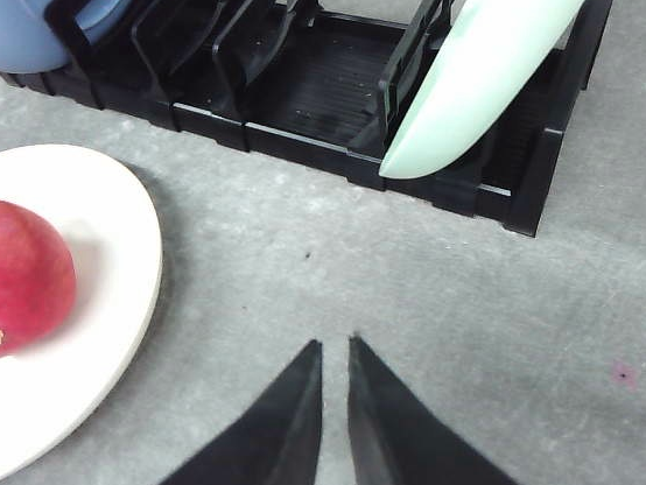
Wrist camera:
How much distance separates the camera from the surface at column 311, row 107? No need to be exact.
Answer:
33 cm.
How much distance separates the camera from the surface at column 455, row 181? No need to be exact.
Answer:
26 cm.
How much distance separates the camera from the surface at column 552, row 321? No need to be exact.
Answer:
24 cm.
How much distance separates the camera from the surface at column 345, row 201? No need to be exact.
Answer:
30 cm.
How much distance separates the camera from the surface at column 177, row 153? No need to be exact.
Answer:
34 cm.
